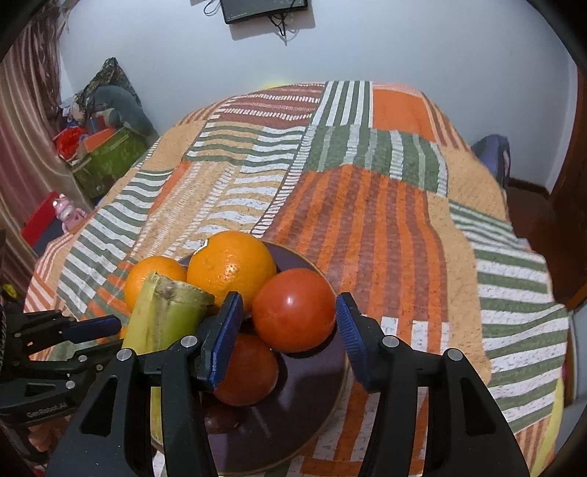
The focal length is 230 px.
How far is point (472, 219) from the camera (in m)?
0.21
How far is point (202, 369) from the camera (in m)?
0.07
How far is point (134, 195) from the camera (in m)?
0.33
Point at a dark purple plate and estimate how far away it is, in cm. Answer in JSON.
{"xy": [278, 426], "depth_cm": 10.2}
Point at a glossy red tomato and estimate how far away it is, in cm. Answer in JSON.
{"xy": [294, 303], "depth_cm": 11.7}
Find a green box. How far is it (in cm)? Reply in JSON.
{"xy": [113, 158], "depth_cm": 102.3}
